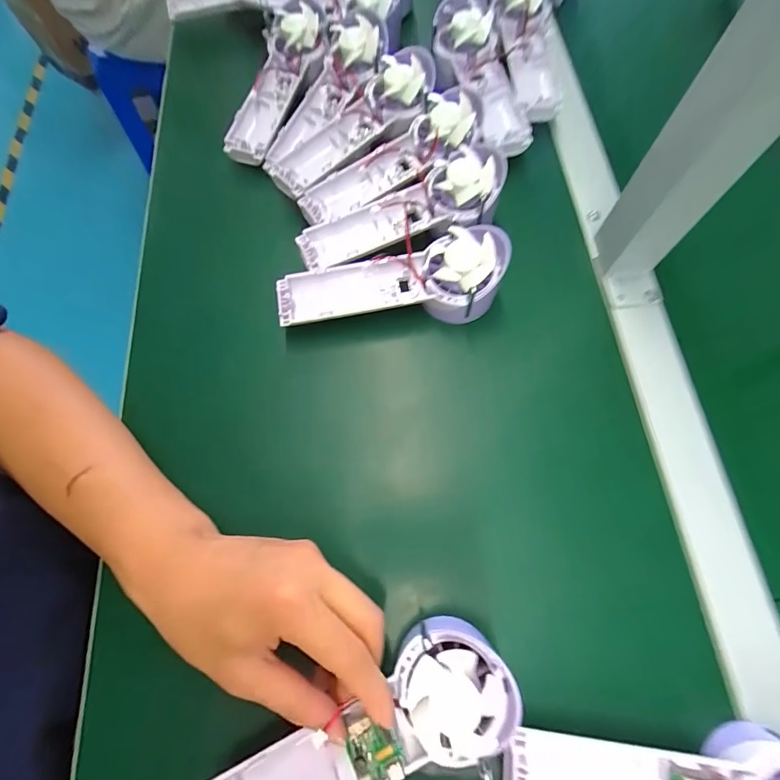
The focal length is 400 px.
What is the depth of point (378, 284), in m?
0.29
